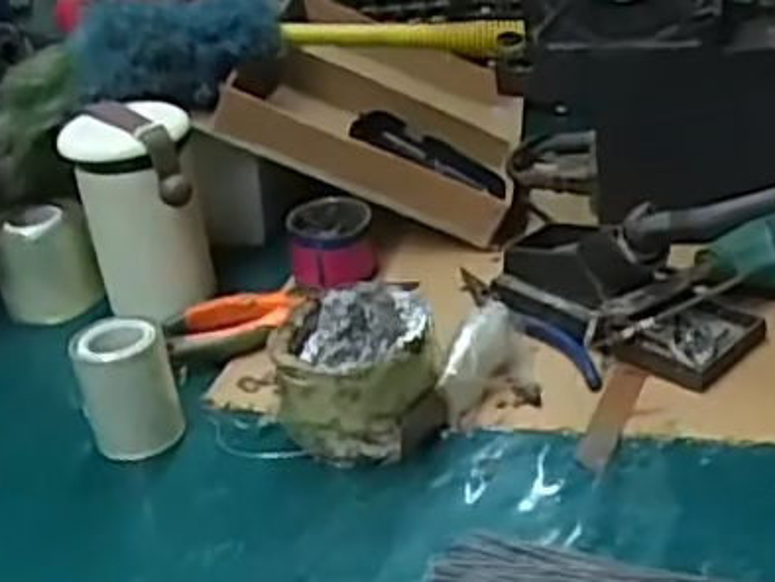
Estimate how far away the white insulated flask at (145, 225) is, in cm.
70.6
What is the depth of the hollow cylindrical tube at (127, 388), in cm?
60.0
